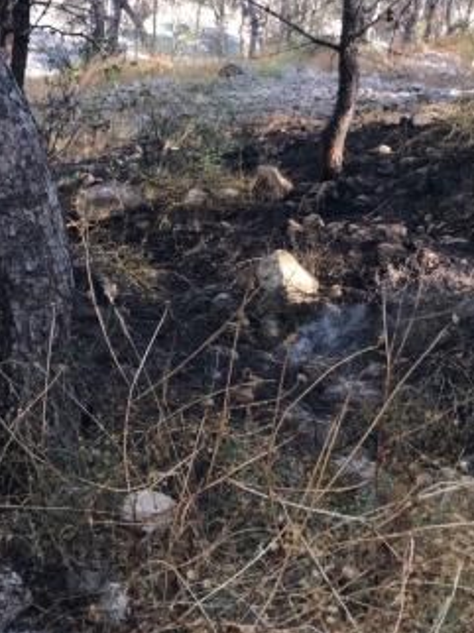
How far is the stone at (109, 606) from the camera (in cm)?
268.3
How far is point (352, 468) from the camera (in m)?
3.068
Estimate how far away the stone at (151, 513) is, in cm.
291.4
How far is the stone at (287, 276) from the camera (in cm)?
505.5
